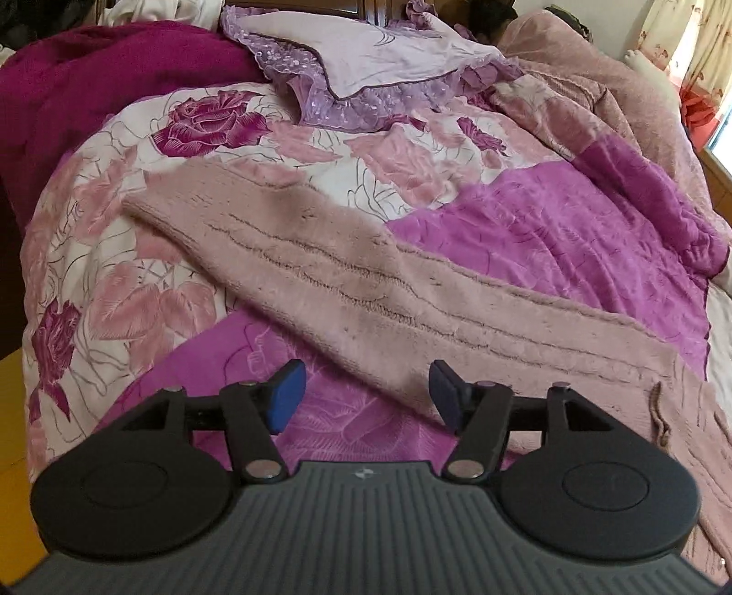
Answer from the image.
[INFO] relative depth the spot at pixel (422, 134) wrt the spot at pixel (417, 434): 22 centimetres
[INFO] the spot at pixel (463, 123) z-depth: 46 centimetres
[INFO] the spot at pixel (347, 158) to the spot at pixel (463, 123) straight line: 27 centimetres
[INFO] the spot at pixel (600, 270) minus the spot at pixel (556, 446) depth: 24 centimetres
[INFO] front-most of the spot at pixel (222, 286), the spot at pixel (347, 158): The spot at pixel (222, 286)
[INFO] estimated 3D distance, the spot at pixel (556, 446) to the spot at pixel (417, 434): 11 centimetres
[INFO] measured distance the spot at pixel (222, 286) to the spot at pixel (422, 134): 31 centimetres
